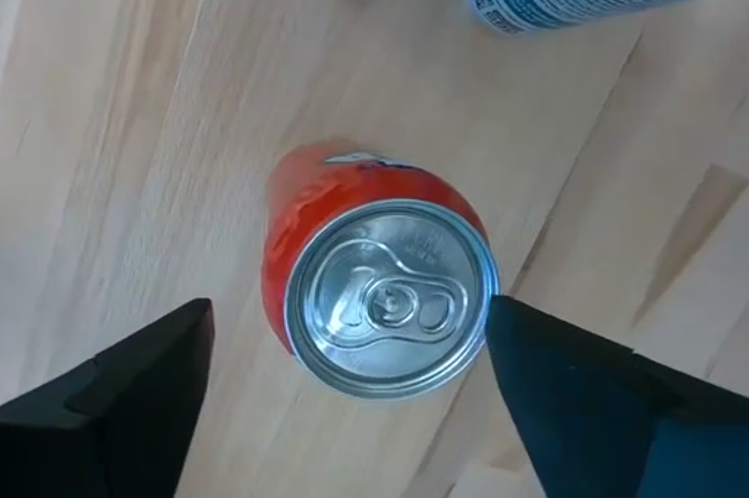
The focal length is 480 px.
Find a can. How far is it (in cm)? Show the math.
Location: (380, 273)
Opposite edges: (263, 262), (496, 279)
Apparent span = √((496 - 263)² + (279 - 262)²) = 234 px
Actual span ≈ 5.8 cm
Depth = focal length · actual span / apparent span = 480 · 5.8 / 234 = 11.9 cm
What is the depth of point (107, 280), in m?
0.279
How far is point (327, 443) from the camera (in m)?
0.276
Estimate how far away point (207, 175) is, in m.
0.225
